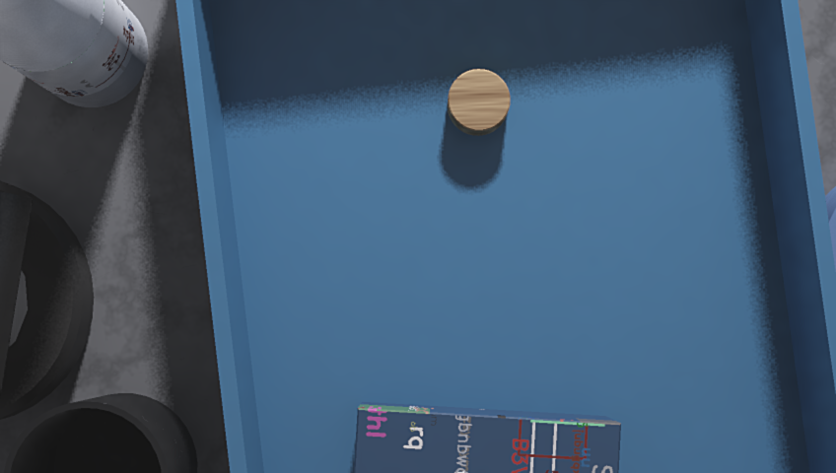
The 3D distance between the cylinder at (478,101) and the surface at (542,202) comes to 0.065m.
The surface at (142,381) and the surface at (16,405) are 0.067m apart.
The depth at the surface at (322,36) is 0.811m.
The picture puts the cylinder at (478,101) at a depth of 0.788m.
